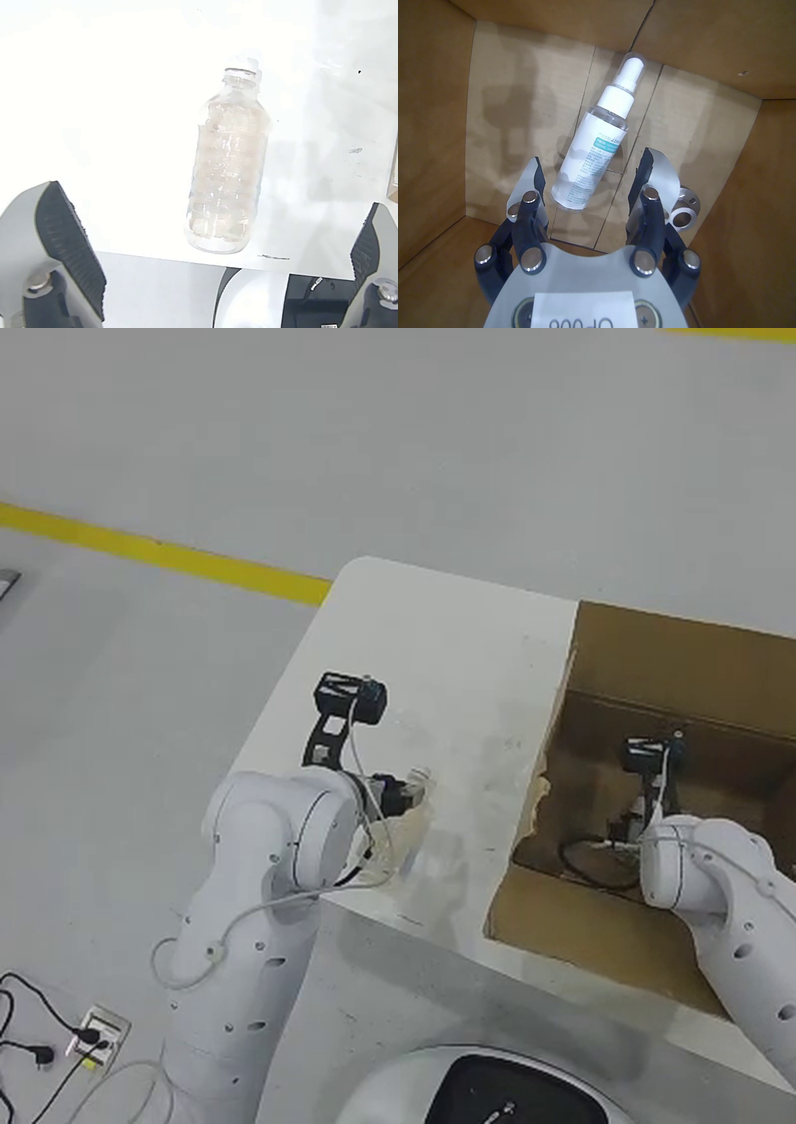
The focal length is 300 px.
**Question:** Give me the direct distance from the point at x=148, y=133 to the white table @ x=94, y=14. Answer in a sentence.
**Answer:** The real-world distance between the point at x=148, y=133 and the white table @ x=94, y=14 is approximately 0.131 metres.

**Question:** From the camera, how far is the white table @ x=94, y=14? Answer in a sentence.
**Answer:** From the lens, the white table @ x=94, y=14 is about 0.321 metres away.

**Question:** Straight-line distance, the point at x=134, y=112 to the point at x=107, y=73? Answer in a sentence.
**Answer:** The distance of the point at x=134, y=112 from the point at x=107, y=73 is about 0.048 metres.

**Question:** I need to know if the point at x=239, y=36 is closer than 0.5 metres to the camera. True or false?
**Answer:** true

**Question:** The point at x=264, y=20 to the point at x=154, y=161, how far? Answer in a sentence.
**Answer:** The straight-line distance between the point at x=264, y=20 and the point at x=154, y=161 is 0.183 metres.

